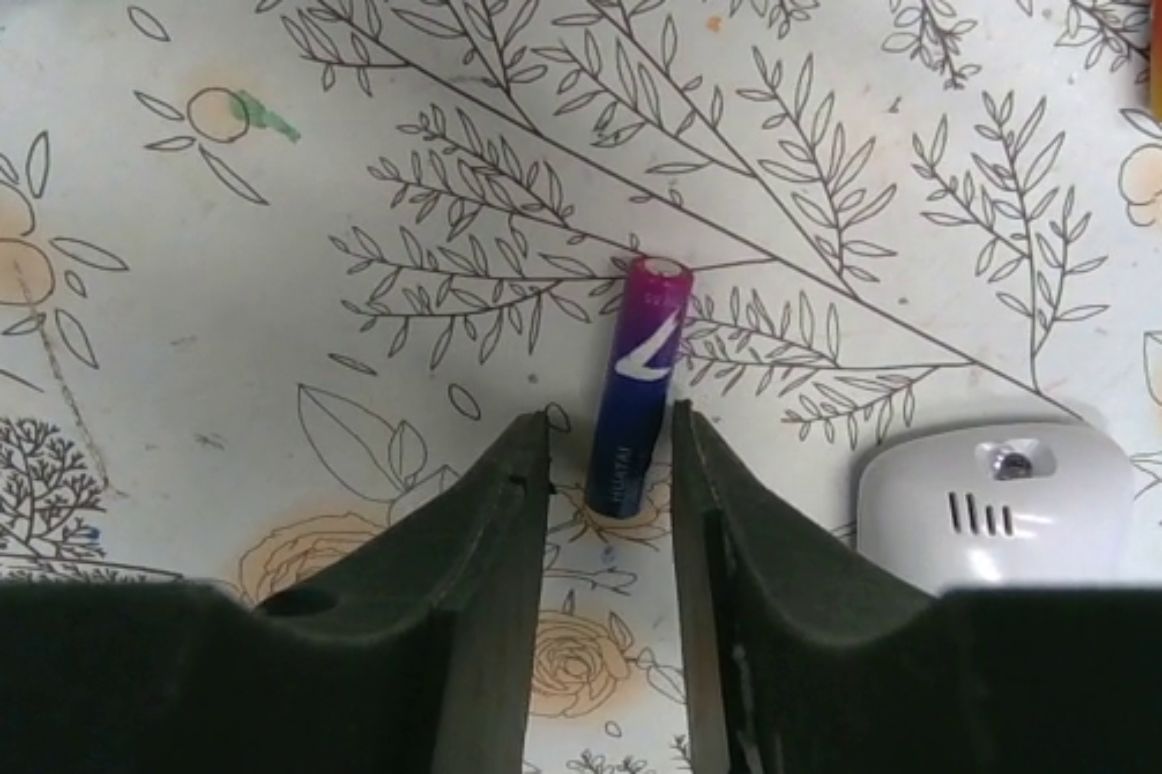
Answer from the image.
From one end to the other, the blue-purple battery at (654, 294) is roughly 0.05 m.
